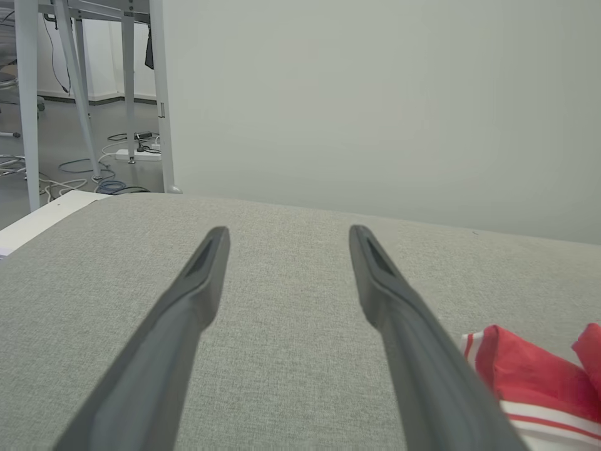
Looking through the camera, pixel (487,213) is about 727 mm away.
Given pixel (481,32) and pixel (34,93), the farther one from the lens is pixel (34,93).
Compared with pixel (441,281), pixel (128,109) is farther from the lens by 1019 mm.
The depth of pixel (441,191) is 713 mm.
